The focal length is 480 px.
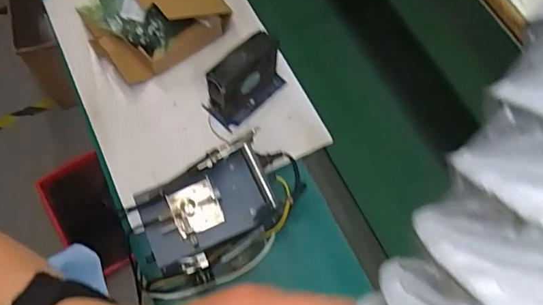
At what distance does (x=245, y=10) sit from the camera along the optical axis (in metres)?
0.983

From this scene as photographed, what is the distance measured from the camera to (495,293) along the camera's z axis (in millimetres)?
123

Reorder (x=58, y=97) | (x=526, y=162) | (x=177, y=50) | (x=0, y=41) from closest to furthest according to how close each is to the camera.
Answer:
(x=526, y=162) → (x=177, y=50) → (x=58, y=97) → (x=0, y=41)

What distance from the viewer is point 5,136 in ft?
5.446

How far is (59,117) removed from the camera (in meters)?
1.673

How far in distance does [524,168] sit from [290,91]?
0.716m

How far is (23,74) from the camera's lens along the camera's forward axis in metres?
1.965

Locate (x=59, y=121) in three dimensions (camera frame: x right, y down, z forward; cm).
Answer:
(-76.9, -11.4, 167.5)

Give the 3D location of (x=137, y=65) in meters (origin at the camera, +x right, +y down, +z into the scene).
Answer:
(-0.236, -0.152, 0.817)

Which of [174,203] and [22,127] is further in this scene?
[22,127]

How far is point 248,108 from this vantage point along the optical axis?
813 millimetres

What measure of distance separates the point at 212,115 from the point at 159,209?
0.215m

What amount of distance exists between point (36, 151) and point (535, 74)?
180.4 cm

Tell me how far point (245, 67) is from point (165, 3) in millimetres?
265

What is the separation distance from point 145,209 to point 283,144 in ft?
0.827

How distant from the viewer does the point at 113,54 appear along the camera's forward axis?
83.5 centimetres

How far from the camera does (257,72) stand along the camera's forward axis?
75.3 cm

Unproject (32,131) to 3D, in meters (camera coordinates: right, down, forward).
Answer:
(-0.864, -0.077, 1.668)

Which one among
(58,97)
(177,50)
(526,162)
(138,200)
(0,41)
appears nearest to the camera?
(526,162)

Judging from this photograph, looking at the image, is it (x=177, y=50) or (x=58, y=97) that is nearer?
(x=177, y=50)

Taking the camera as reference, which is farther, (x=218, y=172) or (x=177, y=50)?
(x=177, y=50)

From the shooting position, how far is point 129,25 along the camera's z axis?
81.2cm

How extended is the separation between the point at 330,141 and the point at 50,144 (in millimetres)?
1267
